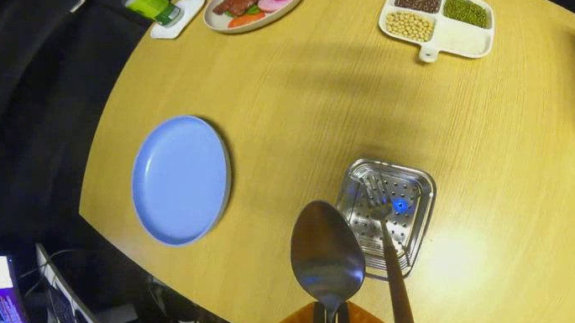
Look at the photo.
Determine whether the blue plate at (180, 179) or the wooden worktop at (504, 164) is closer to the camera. That would be the wooden worktop.
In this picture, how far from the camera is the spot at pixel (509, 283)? 193 mm from the camera.
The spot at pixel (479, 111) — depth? Depth: 250 mm.
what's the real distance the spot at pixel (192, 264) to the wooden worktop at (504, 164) Estimated: 443 mm.
